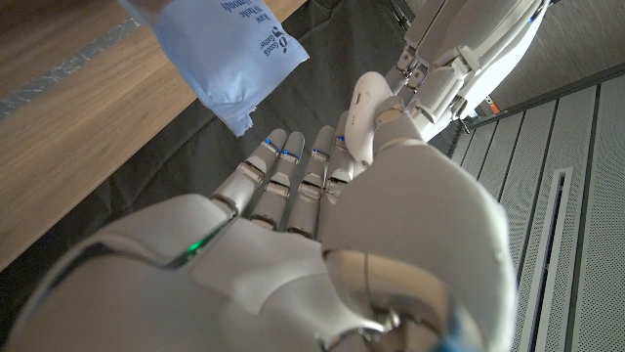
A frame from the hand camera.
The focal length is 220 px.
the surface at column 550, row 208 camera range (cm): 128.3
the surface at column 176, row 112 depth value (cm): 48.0
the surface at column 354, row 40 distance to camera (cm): 79.9
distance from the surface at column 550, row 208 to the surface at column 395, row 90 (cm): 169.6
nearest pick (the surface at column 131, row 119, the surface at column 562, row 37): surface at column 131, row 119
